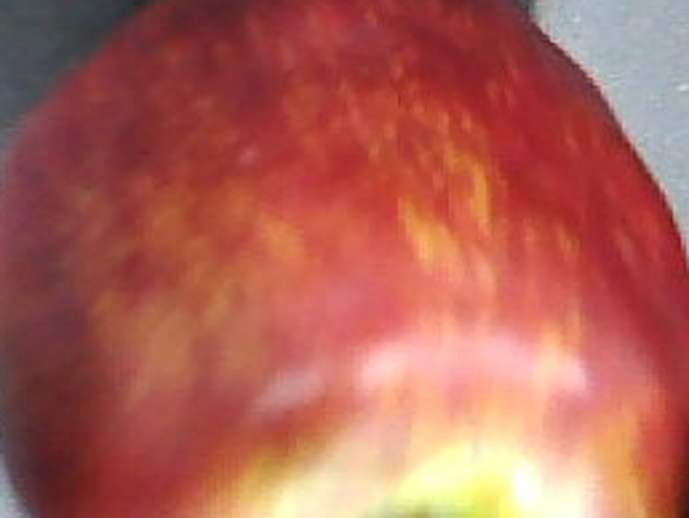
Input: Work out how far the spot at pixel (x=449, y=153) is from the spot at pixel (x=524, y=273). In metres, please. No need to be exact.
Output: 0.01 m
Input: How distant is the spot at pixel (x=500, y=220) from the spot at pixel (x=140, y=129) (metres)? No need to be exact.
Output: 0.03 m
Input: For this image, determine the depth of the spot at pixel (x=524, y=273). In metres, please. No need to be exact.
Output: 0.10 m
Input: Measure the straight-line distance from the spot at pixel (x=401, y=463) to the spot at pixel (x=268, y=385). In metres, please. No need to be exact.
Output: 0.01 m
